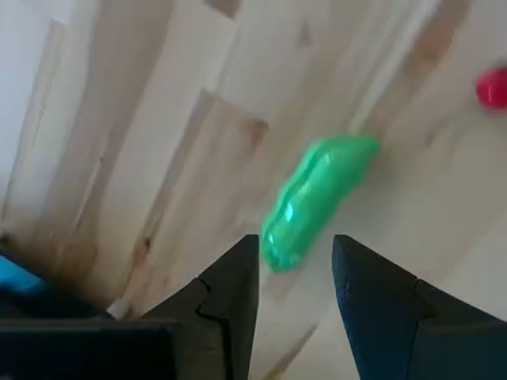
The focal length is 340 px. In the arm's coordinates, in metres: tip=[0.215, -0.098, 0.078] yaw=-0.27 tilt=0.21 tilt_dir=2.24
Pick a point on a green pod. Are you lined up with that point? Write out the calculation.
Green pod: pixel (333, 167)
Spot straight below the gripper: (313, 201)
Offset right in the picture: about 0.010 m
Offset up in the picture: about 0.017 m
Picture right, in the arm's axes = (cos(yaw), sin(yaw)) = (cos(-0.27), sin(-0.27)) = (0.964, -0.267)
Picture up, in the arm's axes = (-sin(yaw), cos(yaw)) = (0.267, 0.964)
Move = offset right * picture right + offset up * picture up = 0.010 * (0.964, -0.267) + 0.017 * (0.267, 0.964) = (0.014, 0.014) m
Goal = tip + move = (0.215, -0.098) + (0.014, 0.014) = (0.229, -0.084) m
Distance to move = sqrt(0.014^2 + 0.014^2) = 0.01980 m
Lined up (within 0.02 m)? 0.01980 < 0.02, so yes
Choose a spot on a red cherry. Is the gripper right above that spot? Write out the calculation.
Red cherry: pixel (504, 84)
Spot straight below the gripper: (313, 201)
Offset right in the picture: about 0.087 m
Offset up in the picture: about 0.056 m
Picture right, in the arm's axes = (cos(yaw), sin(yaw)) = (cos(-0.27), sin(-0.27)) = (0.964, -0.267)
Picture up, in the arm's axes = (-sin(yaw), cos(yaw)) = (0.267, 0.964)
Move = offset right * picture right + offset up * picture up = 0.087 * (0.964, -0.267) + 0.056 * (0.267, 0.964) = (0.099, 0.031) m
Goal = tip + move = (0.215, -0.098) + (0.099, 0.031) = (0.314, -0.067) m
Distance to move = sqrt(0.099^2 + 0.031^2) = 0.104 m
Lined up (within 0.02 m)? 0.104 >= 0.02, so no
